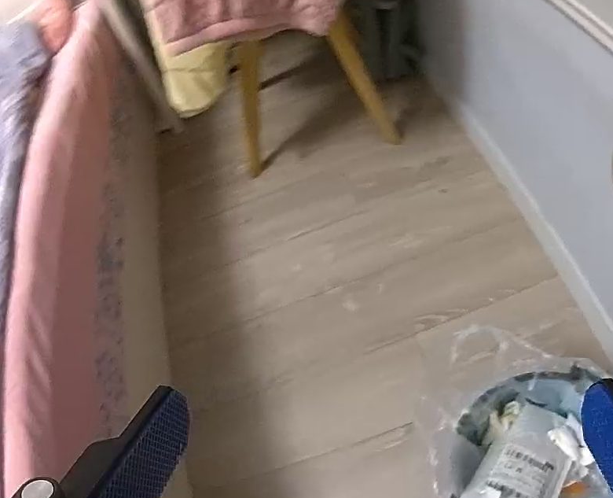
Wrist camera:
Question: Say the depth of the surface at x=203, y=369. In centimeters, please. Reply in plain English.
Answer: The image puts the surface at x=203, y=369 at a depth of 102.1 cm.

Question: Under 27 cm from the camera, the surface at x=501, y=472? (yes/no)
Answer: no

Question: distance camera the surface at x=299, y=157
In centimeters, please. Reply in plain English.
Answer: In camera coordinates, the surface at x=299, y=157 has a depth of 128.8 cm.

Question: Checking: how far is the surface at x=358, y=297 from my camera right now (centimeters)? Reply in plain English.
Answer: The camera sees the surface at x=358, y=297 at a depth of 101.4 cm.

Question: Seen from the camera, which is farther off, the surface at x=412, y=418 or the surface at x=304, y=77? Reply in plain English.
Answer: Out of the surface at x=412, y=418 and the surface at x=304, y=77, the one further from the camera is the surface at x=304, y=77.

